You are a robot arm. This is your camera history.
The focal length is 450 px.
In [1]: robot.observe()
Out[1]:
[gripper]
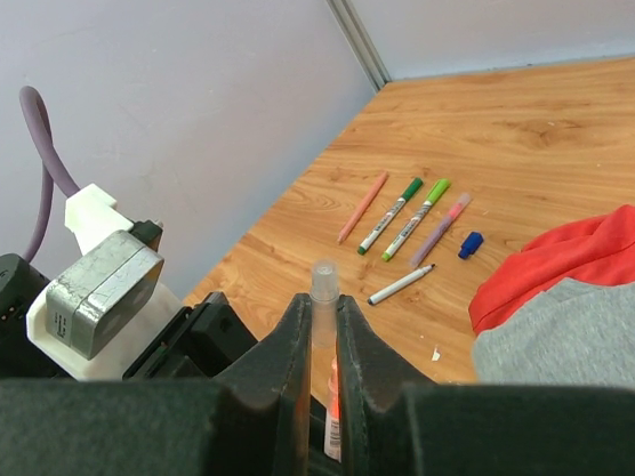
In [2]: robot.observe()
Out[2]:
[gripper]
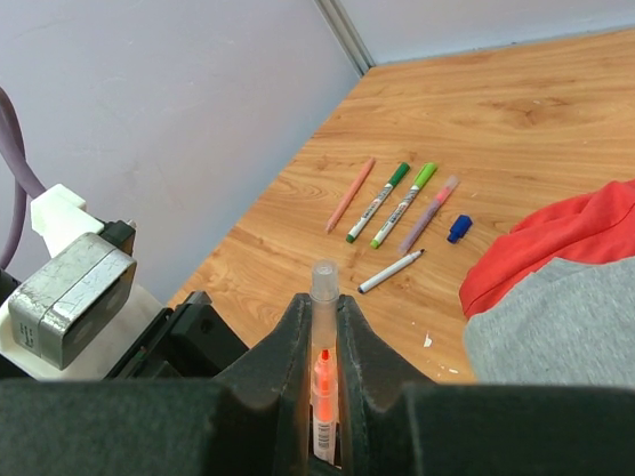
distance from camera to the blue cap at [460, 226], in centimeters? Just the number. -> 47.7
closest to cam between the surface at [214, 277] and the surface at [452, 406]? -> surface at [452, 406]
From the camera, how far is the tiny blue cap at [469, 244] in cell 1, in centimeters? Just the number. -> 48.2
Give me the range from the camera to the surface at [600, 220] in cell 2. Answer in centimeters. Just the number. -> 36.7
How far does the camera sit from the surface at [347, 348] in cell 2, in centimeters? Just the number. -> 9.7
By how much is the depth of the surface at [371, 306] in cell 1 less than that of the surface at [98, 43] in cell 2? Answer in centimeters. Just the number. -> 16.8
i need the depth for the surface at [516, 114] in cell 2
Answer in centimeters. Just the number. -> 56.3
